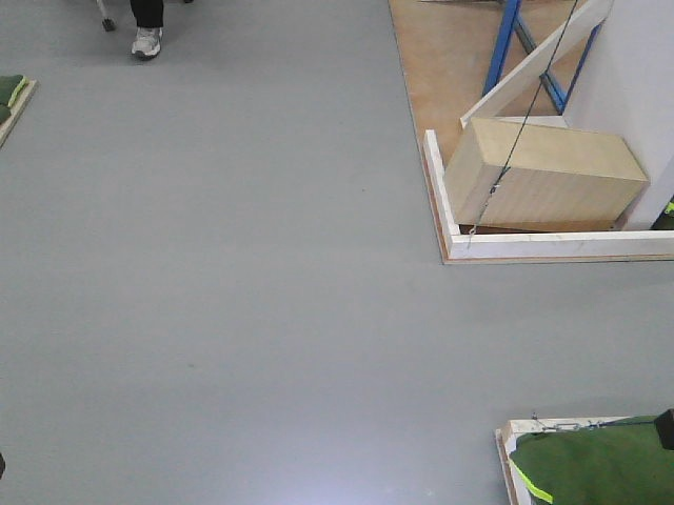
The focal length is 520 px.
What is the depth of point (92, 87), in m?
2.28
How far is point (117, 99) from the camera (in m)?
2.25
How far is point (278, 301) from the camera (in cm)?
154.1
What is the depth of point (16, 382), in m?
1.37
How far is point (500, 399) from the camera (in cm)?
134.9
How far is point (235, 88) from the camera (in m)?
2.20
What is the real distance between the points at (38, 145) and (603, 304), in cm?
206.8
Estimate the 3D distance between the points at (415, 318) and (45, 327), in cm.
106.4
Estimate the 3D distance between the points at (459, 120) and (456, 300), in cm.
84.3
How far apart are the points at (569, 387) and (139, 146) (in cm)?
166.5
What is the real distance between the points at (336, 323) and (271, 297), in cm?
21.4
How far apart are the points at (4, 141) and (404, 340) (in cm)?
169.9
